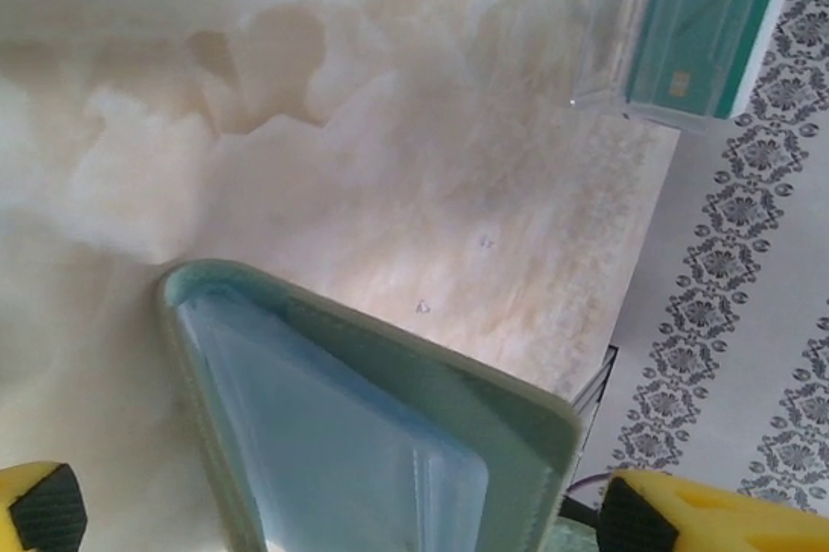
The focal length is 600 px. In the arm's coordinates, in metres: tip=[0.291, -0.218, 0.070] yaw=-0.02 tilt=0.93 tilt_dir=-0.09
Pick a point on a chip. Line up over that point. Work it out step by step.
Chip: at (701, 14)
Where the gripper would land: (119, 361)
Gap right in the picture ~ 0.269 m
Gap up in the picture ~ 0.050 m
Picture right, in the arm's axes = (cos(yaw), sin(yaw)) = (cos(-0.02), sin(-0.02)) = (1.000, -0.020)
Picture up, in the arm's axes = (-sin(yaw), cos(yaw)) = (0.020, 1.000)
Move = gap right * picture right + gap up * picture up = 0.269 * (1.000, -0.020) + 0.050 * (0.020, 1.000) = (0.270, 0.045) m
Goal = tip + move = (0.291, -0.218) + (0.270, 0.045) = (0.561, -0.173) m
Length of the move = sqrt(0.270**2 + 0.045**2) = 0.274 m
Lined up already (within 0.02 m)? 0.274 >= 0.02, so no
